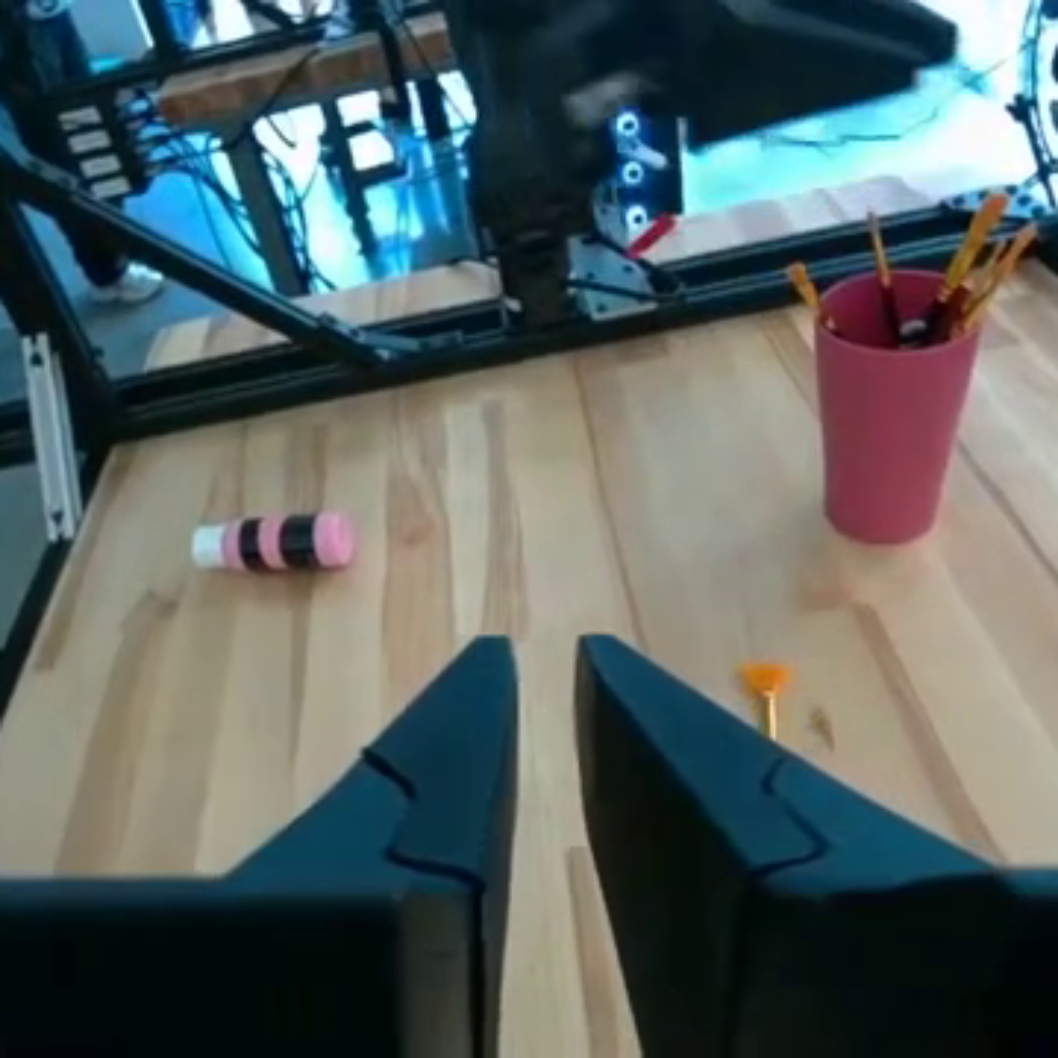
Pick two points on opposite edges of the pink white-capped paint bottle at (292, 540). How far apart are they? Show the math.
Actual size ≈ 10.7 cm
Edges: (192, 540), (354, 540)
Size in the image = 354 - 192 = 162 px
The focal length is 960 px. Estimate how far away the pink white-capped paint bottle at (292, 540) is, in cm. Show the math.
Depth = focal length × actual size / size in the image = 960 × 10.7 / 162 = 63.4 cm
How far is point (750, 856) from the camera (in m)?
0.062
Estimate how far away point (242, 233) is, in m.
1.852
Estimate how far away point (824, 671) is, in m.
0.469
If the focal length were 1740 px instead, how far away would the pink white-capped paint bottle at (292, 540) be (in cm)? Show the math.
Depth = focal length × actual size / size in the image = 1740 × 10.7 / 162 = 114.9 cm
